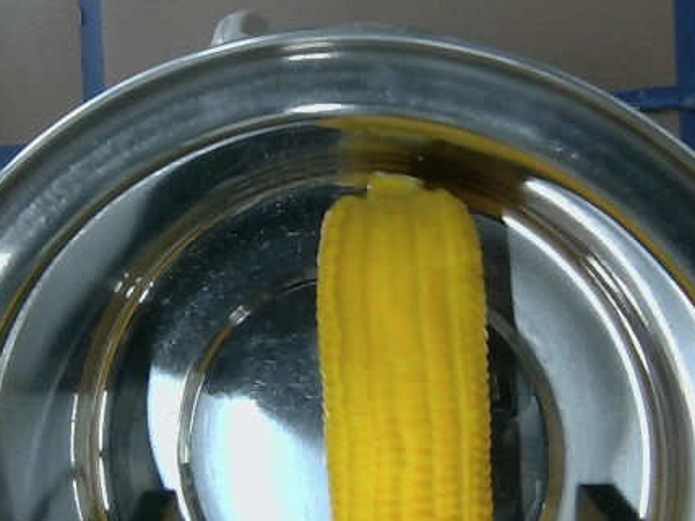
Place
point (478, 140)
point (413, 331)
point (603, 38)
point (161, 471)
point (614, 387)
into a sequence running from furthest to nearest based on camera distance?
point (603, 38) > point (161, 471) > point (614, 387) > point (413, 331) > point (478, 140)

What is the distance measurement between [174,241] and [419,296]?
3.14 inches

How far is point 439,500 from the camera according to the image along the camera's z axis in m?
0.21

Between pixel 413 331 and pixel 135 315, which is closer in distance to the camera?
pixel 413 331

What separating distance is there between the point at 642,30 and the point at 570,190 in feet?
0.48

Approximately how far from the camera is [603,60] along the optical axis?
11.71 inches

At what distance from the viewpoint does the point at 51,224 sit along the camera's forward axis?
0.19 meters

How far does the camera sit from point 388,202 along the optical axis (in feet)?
0.70

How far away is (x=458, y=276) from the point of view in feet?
0.69

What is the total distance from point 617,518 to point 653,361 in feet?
0.28

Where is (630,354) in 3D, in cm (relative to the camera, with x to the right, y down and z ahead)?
(8.4, 2.8, 22.8)

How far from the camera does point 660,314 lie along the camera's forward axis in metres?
0.21

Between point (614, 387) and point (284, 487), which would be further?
point (284, 487)

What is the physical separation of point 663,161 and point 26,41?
26.9 centimetres

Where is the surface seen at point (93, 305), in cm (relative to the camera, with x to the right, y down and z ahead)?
(-7.7, 1.4, 22.6)

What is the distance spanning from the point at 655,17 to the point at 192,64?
20.0cm

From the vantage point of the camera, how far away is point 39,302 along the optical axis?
0.20m

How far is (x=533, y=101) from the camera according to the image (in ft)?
0.57

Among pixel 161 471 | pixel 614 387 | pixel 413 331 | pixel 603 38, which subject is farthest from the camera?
pixel 603 38

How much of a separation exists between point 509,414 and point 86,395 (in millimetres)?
139

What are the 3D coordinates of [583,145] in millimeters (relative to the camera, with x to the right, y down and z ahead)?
(54, -26, 174)

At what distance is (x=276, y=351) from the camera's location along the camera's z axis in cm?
27.2

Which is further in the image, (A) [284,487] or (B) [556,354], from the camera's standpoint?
(A) [284,487]
